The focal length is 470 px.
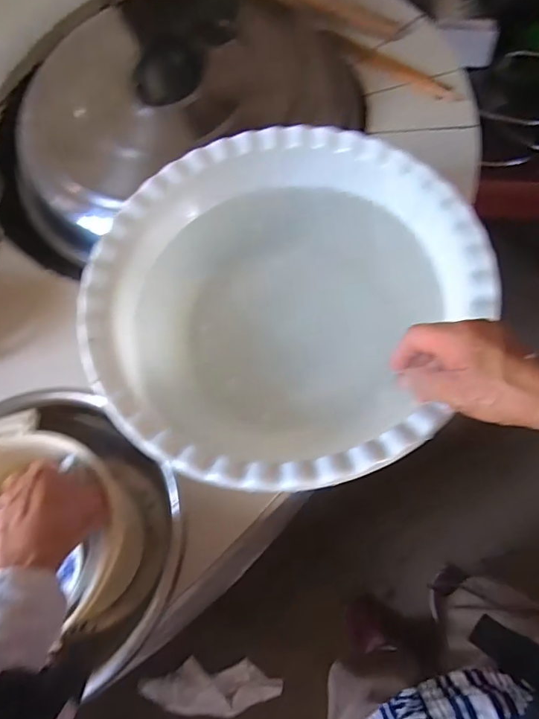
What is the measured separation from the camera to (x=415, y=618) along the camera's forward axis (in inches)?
43.05

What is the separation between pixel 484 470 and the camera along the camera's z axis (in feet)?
3.715

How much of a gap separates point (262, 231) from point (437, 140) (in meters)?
0.316

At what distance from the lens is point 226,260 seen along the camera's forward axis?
527 millimetres

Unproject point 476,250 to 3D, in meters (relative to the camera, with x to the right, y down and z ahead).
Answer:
(0.195, -0.102, 0.438)

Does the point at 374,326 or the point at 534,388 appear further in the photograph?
the point at 374,326

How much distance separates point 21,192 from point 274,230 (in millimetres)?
437

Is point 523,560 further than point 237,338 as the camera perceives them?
Yes

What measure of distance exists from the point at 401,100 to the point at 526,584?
105.7cm

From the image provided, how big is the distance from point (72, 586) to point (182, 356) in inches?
9.11

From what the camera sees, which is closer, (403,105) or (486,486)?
(403,105)

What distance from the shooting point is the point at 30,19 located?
0.752 metres

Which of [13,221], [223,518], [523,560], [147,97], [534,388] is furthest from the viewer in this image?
[523,560]

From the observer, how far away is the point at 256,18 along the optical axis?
2.354 ft

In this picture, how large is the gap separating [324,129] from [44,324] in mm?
429

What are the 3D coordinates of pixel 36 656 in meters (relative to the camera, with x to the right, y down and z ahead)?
(-0.139, 0.178, 0.287)

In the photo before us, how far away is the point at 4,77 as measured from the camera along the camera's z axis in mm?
771

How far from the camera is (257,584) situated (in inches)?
49.66

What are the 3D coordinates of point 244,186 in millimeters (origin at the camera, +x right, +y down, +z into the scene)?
(-27, -190, 525)

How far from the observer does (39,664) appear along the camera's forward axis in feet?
0.945

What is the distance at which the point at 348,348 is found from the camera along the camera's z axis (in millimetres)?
523

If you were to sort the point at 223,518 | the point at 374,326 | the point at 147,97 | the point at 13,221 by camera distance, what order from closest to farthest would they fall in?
1. the point at 223,518
2. the point at 374,326
3. the point at 147,97
4. the point at 13,221

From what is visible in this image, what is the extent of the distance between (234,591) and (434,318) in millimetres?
1043
